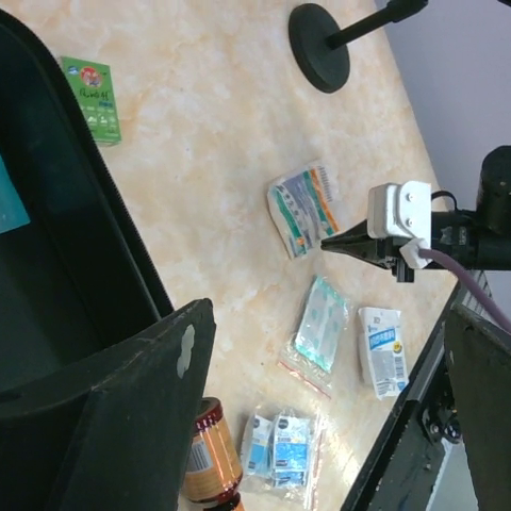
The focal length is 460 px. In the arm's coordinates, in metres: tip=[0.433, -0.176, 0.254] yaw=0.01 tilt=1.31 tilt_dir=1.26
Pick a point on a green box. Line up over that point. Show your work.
Green box: at (86, 73)
Going straight down, the gripper lands at: (52, 352)
Offset right in the image ≈ -0.016 m (measured parallel to the ground, though from here the point appears right of the landing spot)
Offset up in the image ≈ 0.191 m
Image right, in the arm's axes = (cos(yaw), sin(yaw)) = (cos(0.01), sin(0.01)) = (1.000, 0.010)
Image up, in the arm's axes = (-sin(yaw), cos(yaw)) = (-0.010, 1.000)
Move = offset right · image right + offset up · image up = -0.016 · (1.000, 0.010) + 0.191 · (-0.010, 1.000) = (-0.018, 0.191) m
New position = tip + move = (0.433, -0.176) + (-0.018, 0.191) = (0.415, 0.015) m
Distance to move = √((-0.018)² + 0.191²) = 0.192 m
Lined up before moving (within 0.02 m)? 0.192 ≥ 0.02, so no
